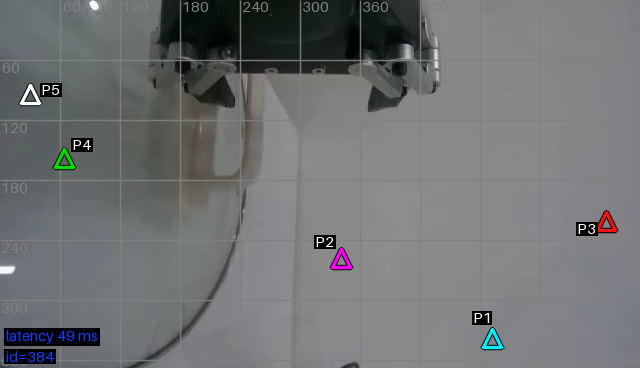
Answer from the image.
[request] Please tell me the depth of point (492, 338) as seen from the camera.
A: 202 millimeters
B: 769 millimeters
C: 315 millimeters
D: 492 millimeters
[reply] D
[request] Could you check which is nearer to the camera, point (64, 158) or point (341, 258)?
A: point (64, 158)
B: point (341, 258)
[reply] A
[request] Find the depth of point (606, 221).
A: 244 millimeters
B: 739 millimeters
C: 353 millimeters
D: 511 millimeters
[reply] D
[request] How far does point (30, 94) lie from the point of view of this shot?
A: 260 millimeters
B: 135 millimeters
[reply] B
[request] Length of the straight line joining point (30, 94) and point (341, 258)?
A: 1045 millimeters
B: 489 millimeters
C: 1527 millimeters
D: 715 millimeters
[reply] B
